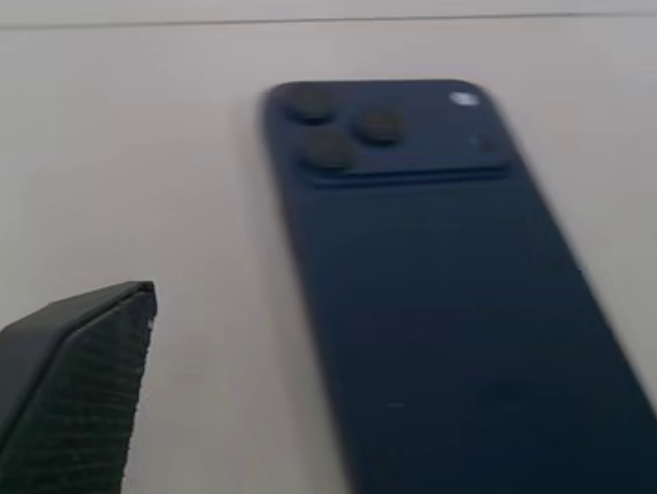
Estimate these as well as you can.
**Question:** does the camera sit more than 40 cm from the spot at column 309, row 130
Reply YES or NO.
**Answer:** NO.

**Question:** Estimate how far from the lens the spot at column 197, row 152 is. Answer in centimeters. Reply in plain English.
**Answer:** It's 18.9 cm away.

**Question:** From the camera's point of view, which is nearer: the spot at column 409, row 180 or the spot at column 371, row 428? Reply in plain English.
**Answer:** It looks like the spot at column 371, row 428 is nearer.

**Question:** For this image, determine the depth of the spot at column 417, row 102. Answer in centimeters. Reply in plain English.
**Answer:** 20.6 cm or so.

